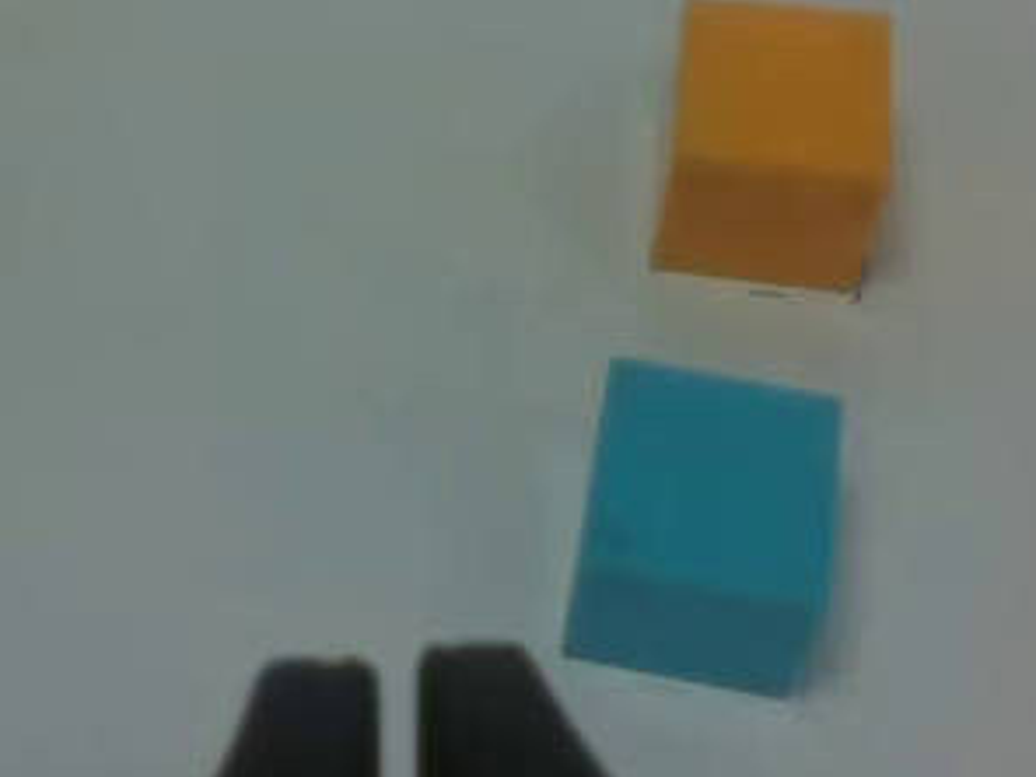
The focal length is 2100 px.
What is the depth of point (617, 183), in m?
0.436
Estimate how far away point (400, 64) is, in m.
0.454
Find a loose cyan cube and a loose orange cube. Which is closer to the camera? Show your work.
Loose cyan cube: at (705, 523), depth ≈ 35.2 cm
Loose orange cube: at (782, 131), depth ≈ 39.6 cm
Depths: 35.2 < 39.6
Answer: loose cyan cube
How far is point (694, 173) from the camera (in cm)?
39.8
